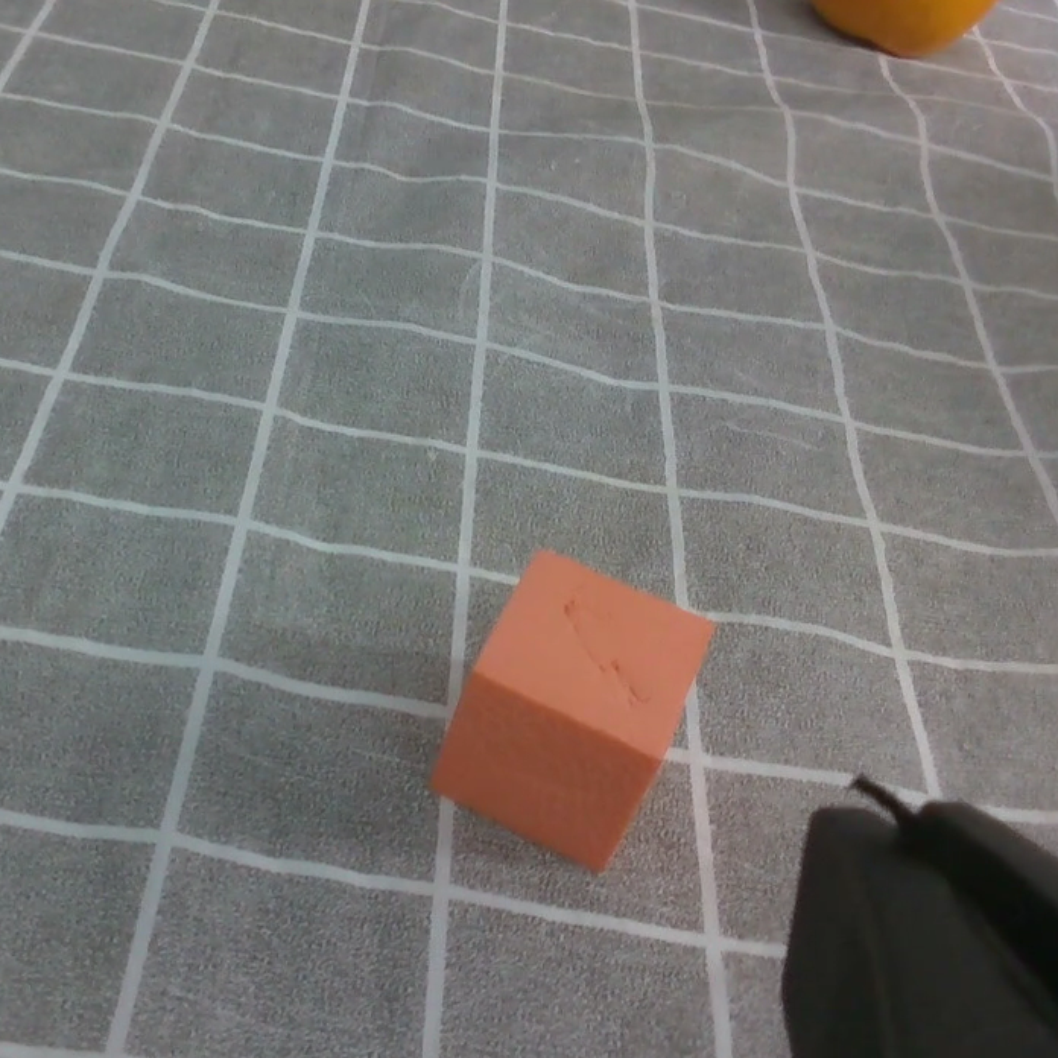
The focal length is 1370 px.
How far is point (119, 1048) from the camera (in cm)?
21.8
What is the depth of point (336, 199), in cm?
41.4
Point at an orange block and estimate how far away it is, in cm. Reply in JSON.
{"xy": [592, 655], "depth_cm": 24.4}
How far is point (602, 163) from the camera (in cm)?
46.2
